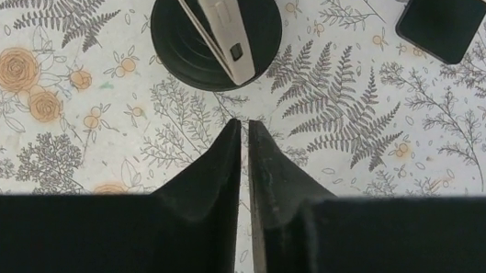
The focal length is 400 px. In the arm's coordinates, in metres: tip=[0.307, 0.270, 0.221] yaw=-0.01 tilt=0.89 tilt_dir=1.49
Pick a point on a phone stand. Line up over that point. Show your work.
Phone stand: pixel (447, 12)
Where the gripper would land: (228, 102)
Gap right in the picture ≈ 0.208 m
Gap up in the picture ≈ 0.084 m
Picture right, in the arm's axes = (cos(yaw), sin(yaw)) = (cos(-0.01), sin(-0.01)) = (1.000, -0.010)
Picture up, in the arm's axes = (-sin(yaw), cos(yaw)) = (0.010, 1.000)
Move = gap right × picture right + gap up × picture up = 0.208 × (1.000, -0.010) + 0.084 × (0.010, 1.000) = (0.209, 0.082) m
Target = tip + move = (0.307, 0.270) + (0.209, 0.082) = (0.516, 0.352) m
Distance to move = √(0.209² + 0.082²) = 0.225 m
Already lined up (within 0.02 m)? 0.225 ≥ 0.02, so no
